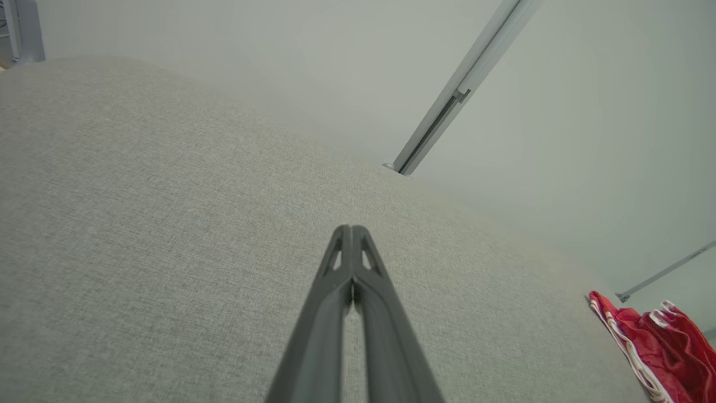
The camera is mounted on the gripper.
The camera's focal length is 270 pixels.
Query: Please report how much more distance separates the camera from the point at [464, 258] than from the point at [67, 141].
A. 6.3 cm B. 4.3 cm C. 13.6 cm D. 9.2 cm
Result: C.
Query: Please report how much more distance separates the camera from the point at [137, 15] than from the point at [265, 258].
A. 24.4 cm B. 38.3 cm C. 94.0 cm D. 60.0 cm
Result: B.
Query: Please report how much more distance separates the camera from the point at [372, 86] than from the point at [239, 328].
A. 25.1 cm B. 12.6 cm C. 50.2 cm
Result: C.
